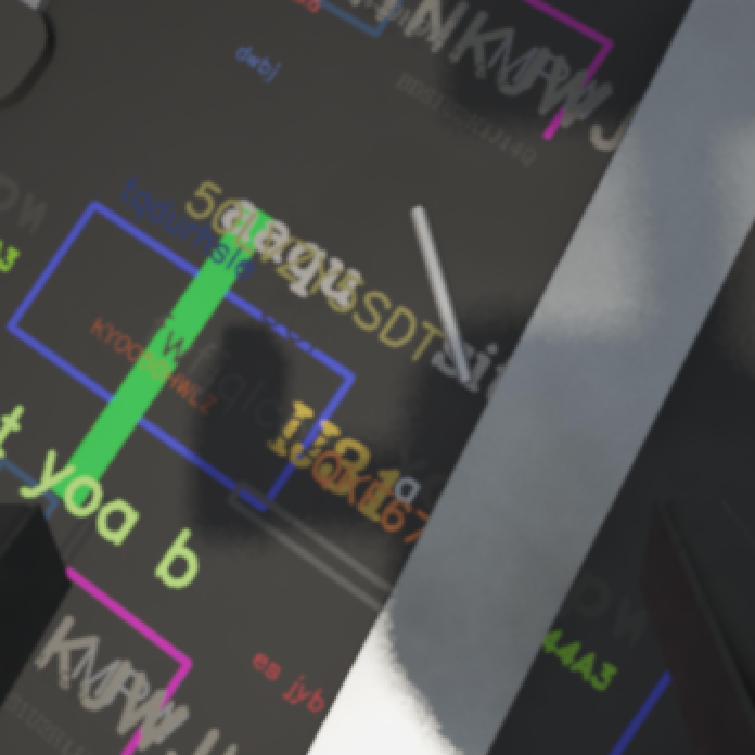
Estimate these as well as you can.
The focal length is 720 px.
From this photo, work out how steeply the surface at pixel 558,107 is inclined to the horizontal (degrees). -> 0°
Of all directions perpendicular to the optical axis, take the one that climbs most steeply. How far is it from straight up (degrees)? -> 75°
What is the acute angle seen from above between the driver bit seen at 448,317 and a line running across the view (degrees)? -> 75°
